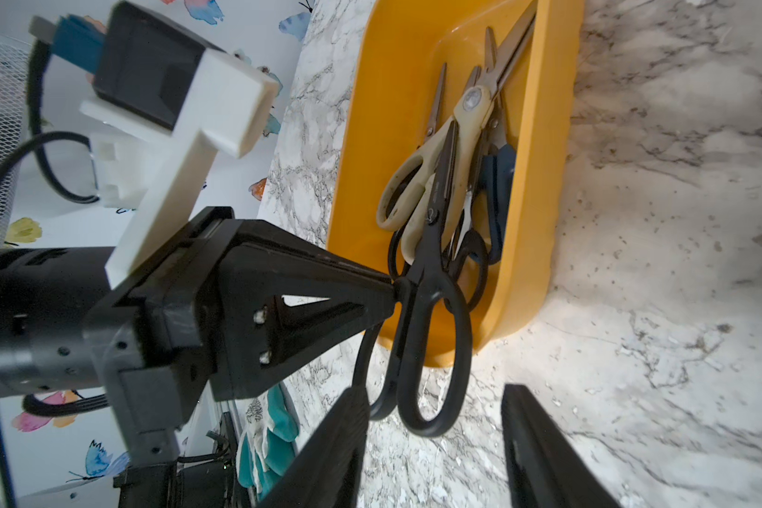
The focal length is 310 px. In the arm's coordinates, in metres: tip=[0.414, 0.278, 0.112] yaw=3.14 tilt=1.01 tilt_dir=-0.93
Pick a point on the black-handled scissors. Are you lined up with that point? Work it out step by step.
Black-handled scissors: pixel (428, 285)
Where the gripper would land if it went straight down: (563, 373)
Error right in the picture ≈ -0.024 m
Error up in the picture ≈ 0.038 m
Picture right, in the arm's axes = (cos(yaw), sin(yaw)) = (cos(3.14), sin(3.14)) = (-1.000, 0.002)
Picture up, in the arm's axes = (-sin(yaw), cos(yaw)) = (-0.002, -1.000)
Move = error right * picture right + error up * picture up = -0.024 * (-1.000, 0.002) + 0.038 * (-0.002, -1.000) = (0.024, -0.038) m
New position = tip + move = (0.414, 0.278) + (0.024, -0.038) = (0.438, 0.240) m
Length of the move = sqrt(0.024^2 + (-0.038)^2) = 0.045 m
Lined up (within 0.02 m)? 0.045 >= 0.02, so no
